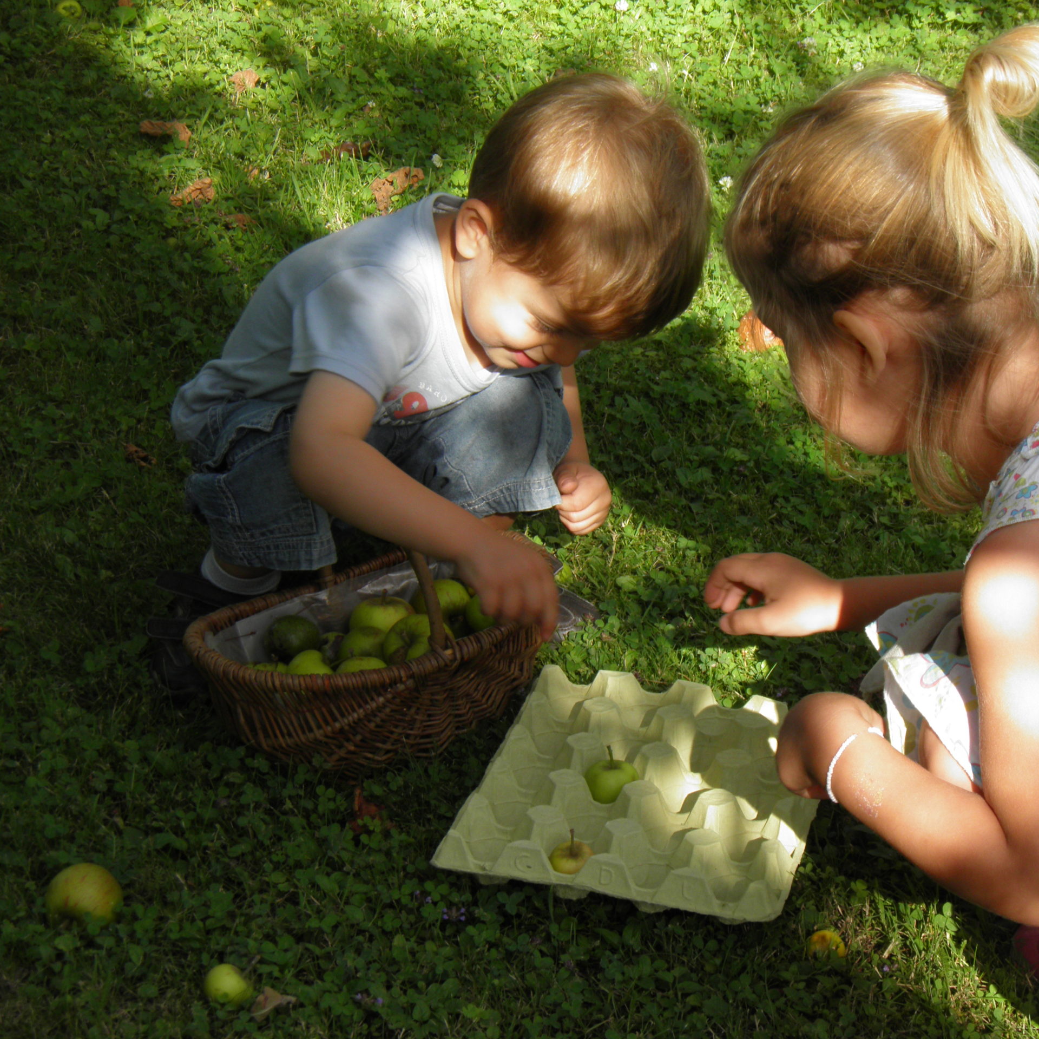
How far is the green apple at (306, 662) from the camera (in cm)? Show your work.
Edge pixels: (286, 671), (332, 670)
Physical span: about 10.0 cm
Span in pixels = sqrt((332 - 286)^2 + (671 - 670)^2) = 46 px
Focal length: about 1100 px
Depth = focal length * physical span / span in pixels = 1100 * 10.0 / 46 = 239.1 cm
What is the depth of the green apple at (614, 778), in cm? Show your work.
Edge pixels: (594, 799), (631, 764)
Physical span: about 11.1 cm
Span in pixels = sqrt((631 - 594)^2 + (799 - 764)^2) = 51 px
Depth = focal length * physical span / span in pixels = 1100 * 11.1 / 51 = 239.4 cm
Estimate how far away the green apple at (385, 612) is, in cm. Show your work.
Edge pixels: (355, 607), (413, 612)
Physical span: about 13.6 cm
Span in pixels = sqrt((413 - 355)^2 + (612 - 607)^2) = 58 px
Depth = focal length * physical span / span in pixels = 1100 * 13.6 / 58 = 257.9 cm
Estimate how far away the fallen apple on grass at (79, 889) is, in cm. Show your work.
Edge pixels: (46, 893), (122, 893)
Physical span: about 13.7 cm
Span in pixels = 122 - 46 = 76 px
Depth = focal length * physical span / span in pixels = 1100 * 13.7 / 76 = 198.3 cm
